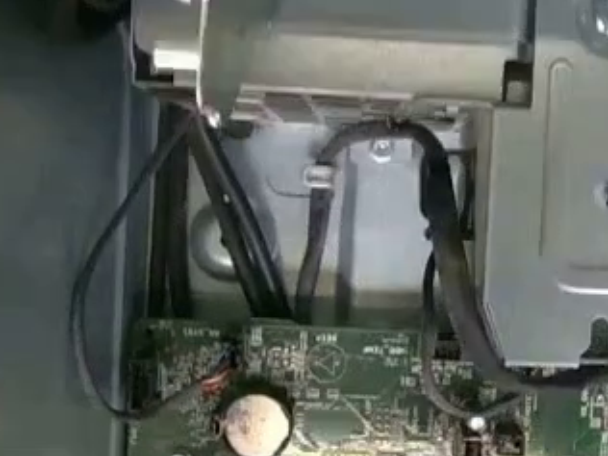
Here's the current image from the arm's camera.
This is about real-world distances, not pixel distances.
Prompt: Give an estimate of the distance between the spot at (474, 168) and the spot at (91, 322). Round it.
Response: about 0.12 m

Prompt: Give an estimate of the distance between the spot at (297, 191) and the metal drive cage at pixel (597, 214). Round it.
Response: about 0.12 m

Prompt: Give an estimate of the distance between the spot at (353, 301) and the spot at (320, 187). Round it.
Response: about 0.04 m

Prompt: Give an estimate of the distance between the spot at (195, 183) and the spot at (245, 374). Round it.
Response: about 0.06 m

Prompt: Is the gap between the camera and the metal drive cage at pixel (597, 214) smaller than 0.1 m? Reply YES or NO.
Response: NO

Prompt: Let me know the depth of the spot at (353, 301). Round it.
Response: about 0.26 m

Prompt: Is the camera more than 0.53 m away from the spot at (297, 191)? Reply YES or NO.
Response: NO

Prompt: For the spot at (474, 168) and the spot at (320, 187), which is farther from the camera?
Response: the spot at (320, 187)

